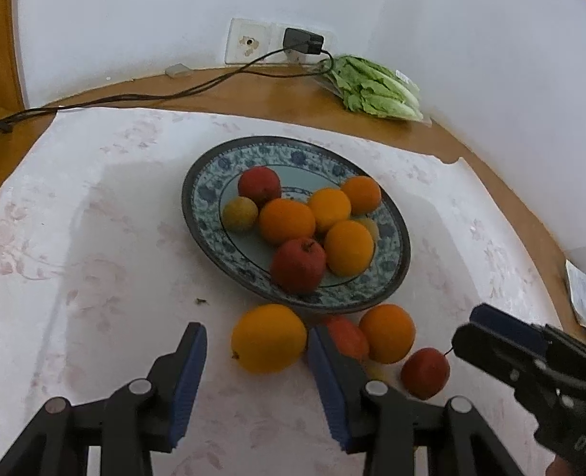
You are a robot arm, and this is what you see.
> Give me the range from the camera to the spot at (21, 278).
12cm
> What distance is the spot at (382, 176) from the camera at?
31cm
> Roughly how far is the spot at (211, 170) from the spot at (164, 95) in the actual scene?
19cm
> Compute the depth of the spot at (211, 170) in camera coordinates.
21cm
